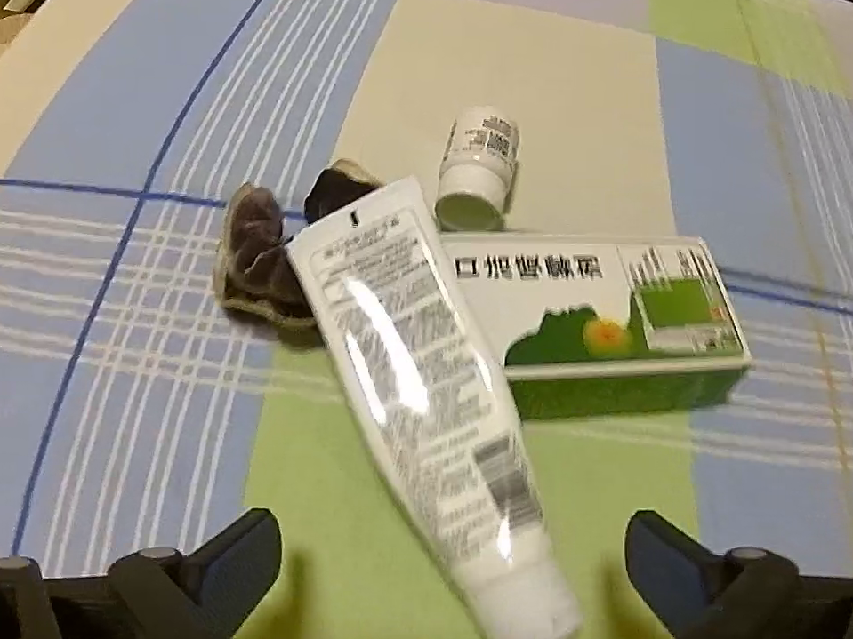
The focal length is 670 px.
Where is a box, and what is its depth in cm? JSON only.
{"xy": [592, 326], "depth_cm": 20.7}
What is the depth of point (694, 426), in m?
0.227
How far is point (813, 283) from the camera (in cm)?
26.9
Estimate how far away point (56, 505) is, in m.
0.181
